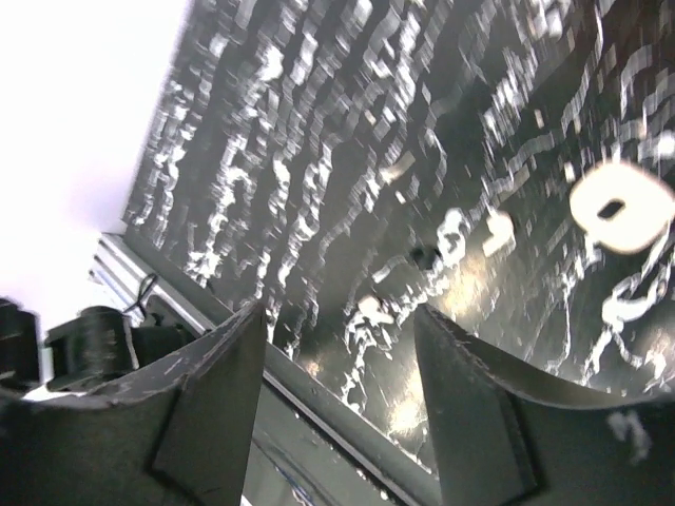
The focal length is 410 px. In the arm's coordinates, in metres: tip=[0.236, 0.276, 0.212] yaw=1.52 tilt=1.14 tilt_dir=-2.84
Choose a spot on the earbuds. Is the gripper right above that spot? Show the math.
Earbuds: pixel (496, 227)
Spot straight below the gripper: (505, 314)
Offset right in the picture: about -0.002 m
Offset up in the picture: about 0.068 m
Picture right, in the arm's axes = (cos(yaw), sin(yaw)) = (cos(1.52), sin(1.52)) = (0.051, 0.999)
Picture up, in the arm's axes = (-sin(yaw), cos(yaw)) = (-0.999, 0.051)
Move = offset right * picture right + offset up * picture up = -0.002 * (0.051, 0.999) + 0.068 * (-0.999, 0.051) = (-0.068, 0.001) m
Goal = tip + move = (0.236, 0.276) + (-0.068, 0.001) = (0.168, 0.277) m
Length of the move = sqrt((-0.068)^2 + 0.001^2) = 0.068 m
Lined up (within 0.02 m)? 0.068 >= 0.02, so no
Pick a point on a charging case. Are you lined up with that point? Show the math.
Charging case: pixel (622, 206)
Spot straight below the gripper: (505, 314)
Offset right in the picture: about 0.082 m
Offset up in the picture: about 0.070 m
Picture right, in the arm's axes = (cos(yaw), sin(yaw)) = (cos(1.52), sin(1.52)) = (0.051, 0.999)
Picture up, in the arm's axes = (-sin(yaw), cos(yaw)) = (-0.999, 0.051)
Move = offset right * picture right + offset up * picture up = 0.082 * (0.051, 0.999) + 0.070 * (-0.999, 0.051) = (-0.066, 0.085) m
Goal = tip + move = (0.236, 0.276) + (-0.066, 0.085) = (0.170, 0.361) m
Length of the move = sqrt((-0.066)^2 + 0.085^2) = 0.108 m
Lined up (within 0.02 m)? 0.108 >= 0.02, so no
